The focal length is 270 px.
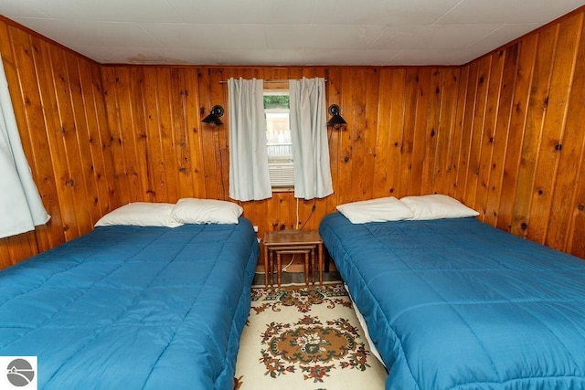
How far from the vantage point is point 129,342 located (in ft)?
3.15

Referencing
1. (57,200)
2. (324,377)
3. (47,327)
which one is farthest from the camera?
(57,200)

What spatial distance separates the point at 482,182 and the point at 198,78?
9.39ft

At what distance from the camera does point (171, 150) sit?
2727mm

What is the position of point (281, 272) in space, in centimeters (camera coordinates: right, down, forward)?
(-11, 76, 263)

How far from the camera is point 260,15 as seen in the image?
163 centimetres

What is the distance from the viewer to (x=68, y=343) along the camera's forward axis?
0.95 meters

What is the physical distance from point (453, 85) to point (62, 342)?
11.5 feet

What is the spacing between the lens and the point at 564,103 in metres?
1.77

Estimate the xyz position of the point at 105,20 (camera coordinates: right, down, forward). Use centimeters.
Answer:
(-117, -109, 167)

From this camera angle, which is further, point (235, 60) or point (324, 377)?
point (235, 60)

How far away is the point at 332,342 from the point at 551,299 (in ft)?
3.99

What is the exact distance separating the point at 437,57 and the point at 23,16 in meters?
3.06

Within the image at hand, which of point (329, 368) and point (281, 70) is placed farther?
point (281, 70)

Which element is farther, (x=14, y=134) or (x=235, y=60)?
(x=235, y=60)

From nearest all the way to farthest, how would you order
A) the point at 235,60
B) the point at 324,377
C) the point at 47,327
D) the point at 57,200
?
the point at 47,327 → the point at 324,377 → the point at 57,200 → the point at 235,60

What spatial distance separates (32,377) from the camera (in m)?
0.83

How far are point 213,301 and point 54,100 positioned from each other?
2033 millimetres

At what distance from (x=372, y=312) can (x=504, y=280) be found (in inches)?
26.7

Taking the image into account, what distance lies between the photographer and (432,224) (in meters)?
2.38

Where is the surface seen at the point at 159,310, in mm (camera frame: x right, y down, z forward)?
(-575, 498, 1157)

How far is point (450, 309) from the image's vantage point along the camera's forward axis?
44.9 inches

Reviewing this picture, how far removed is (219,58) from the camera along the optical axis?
2385mm
